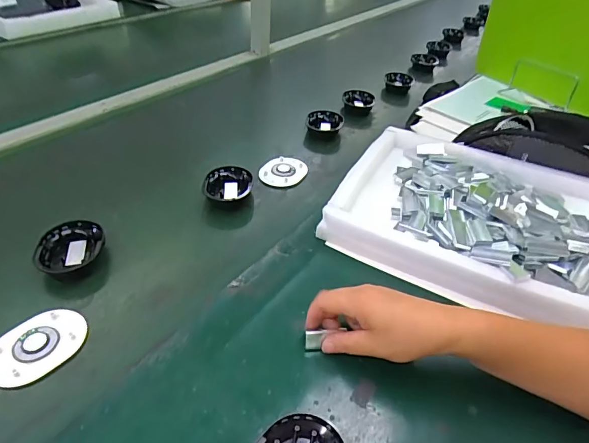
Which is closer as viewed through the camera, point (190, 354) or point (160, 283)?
point (190, 354)

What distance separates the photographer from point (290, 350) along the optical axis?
0.408 m

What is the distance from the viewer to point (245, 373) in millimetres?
385

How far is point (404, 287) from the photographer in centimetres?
48.7

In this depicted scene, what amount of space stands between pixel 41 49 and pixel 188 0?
633mm

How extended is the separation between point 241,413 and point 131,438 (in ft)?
0.297

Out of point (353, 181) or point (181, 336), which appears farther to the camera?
point (353, 181)

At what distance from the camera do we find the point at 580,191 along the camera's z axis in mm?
596

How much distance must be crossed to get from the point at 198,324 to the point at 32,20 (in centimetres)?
105.2

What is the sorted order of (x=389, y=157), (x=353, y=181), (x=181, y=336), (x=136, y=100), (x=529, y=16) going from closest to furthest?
(x=181, y=336), (x=353, y=181), (x=389, y=157), (x=136, y=100), (x=529, y=16)

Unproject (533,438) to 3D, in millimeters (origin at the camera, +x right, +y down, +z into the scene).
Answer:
(209, 189, 352)

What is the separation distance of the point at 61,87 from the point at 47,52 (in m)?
0.122

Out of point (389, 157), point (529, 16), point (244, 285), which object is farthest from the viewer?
point (529, 16)

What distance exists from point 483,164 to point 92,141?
0.692m

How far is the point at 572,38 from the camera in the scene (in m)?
1.054

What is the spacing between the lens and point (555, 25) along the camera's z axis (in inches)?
39.48

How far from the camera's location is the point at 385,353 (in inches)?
14.31

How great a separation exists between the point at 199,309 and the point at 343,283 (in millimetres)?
171

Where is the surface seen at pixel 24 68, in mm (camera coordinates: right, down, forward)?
(-830, -470, 1242)

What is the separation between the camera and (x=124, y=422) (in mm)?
340

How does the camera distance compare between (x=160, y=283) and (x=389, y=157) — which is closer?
(x=160, y=283)

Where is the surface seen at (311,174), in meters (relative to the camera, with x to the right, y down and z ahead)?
(0.029, -0.077, 0.661)

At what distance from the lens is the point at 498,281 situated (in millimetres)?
441
